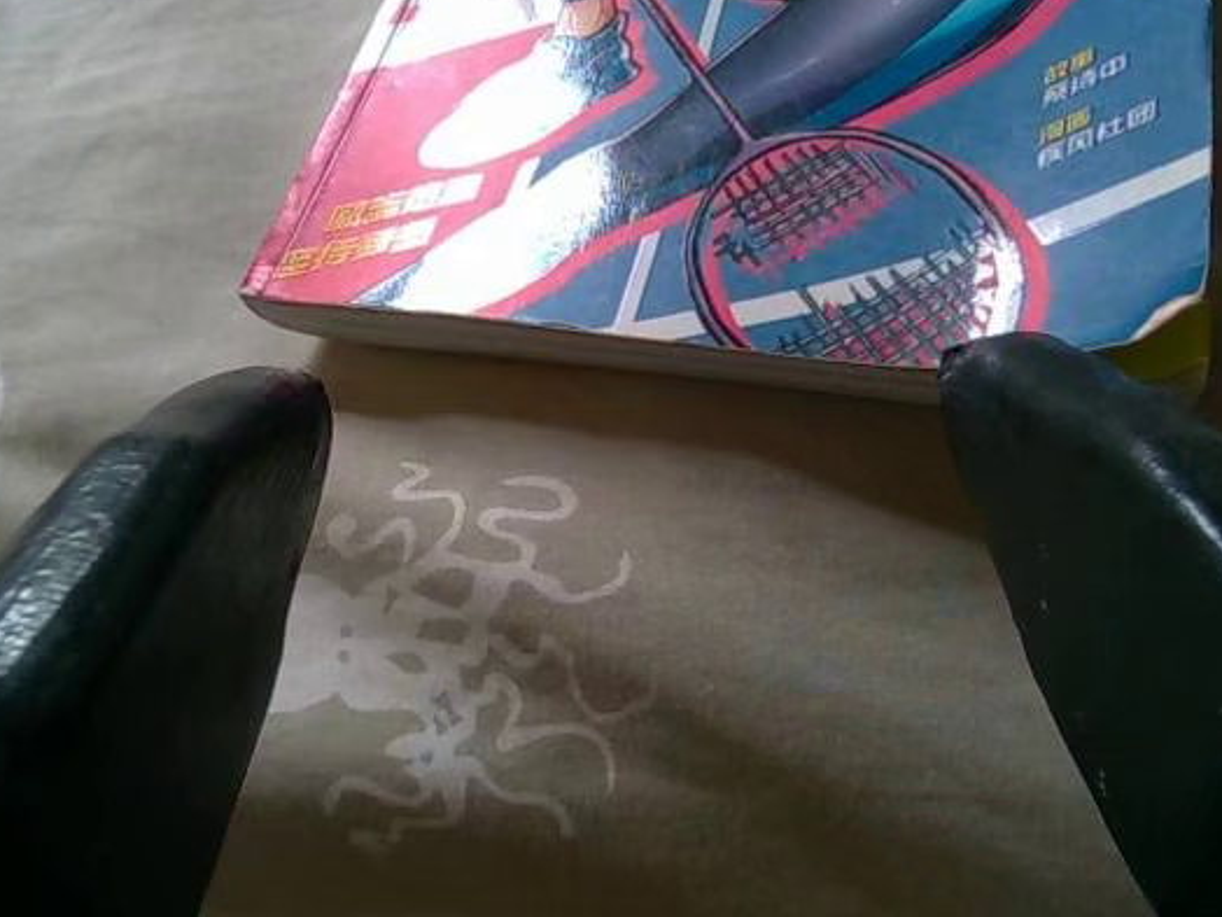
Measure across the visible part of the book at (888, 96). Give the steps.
Actual size ~ 14.2 cm
Opposite edges: (339, 96), (1209, 96)
Size in pixels = 1209 - 339 = 870 px
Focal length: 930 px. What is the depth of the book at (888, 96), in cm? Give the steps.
Depth = focal length * actual size / size in pixels = 930 * 14.2 / 870 = 15.2 cm
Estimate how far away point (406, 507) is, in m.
0.145
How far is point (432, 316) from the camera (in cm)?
14.5
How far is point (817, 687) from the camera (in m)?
0.117
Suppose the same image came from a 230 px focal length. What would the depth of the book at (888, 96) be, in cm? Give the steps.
Depth = focal length * actual size / size in pixels = 230 * 14.2 / 870 = 3.8 cm
